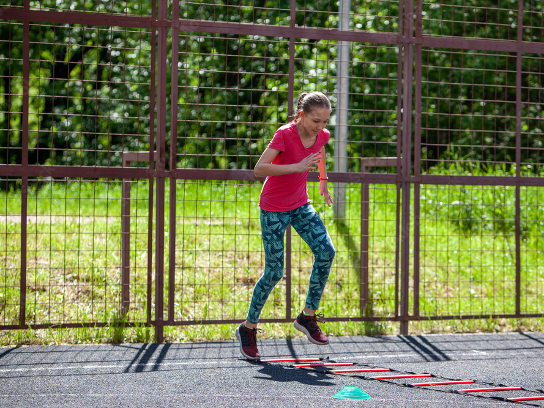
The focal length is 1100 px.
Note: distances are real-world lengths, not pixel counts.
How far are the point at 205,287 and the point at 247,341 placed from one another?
3968 millimetres

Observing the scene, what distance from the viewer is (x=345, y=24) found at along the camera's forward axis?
15.7 metres

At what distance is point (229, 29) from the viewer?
9.80m

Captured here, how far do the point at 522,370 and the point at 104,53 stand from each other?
26036mm

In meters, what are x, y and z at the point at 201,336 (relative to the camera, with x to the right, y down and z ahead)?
(-0.66, 1.25, 10.33)

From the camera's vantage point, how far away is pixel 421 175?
10.6 meters

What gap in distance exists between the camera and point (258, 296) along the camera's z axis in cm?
834

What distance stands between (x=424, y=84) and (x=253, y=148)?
658 centimetres

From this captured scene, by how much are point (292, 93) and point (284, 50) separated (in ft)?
55.8

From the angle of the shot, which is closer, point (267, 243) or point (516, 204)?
point (267, 243)

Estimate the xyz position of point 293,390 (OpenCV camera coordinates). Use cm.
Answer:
(14, 122, 717)

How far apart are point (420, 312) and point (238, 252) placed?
133 inches

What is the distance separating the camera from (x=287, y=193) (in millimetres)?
8101

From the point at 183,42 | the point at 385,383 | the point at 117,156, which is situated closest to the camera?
the point at 385,383

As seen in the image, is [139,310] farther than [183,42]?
No

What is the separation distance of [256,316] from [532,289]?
6.52 metres

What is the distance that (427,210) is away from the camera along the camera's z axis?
18983 mm

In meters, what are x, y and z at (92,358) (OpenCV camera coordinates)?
(-1.44, 1.24, 8.81)

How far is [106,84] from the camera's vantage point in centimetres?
3180

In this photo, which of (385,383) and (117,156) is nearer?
(385,383)

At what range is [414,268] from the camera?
35.8 ft

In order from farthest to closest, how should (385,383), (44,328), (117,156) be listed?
1. (117,156)
2. (44,328)
3. (385,383)

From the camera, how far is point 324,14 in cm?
2612
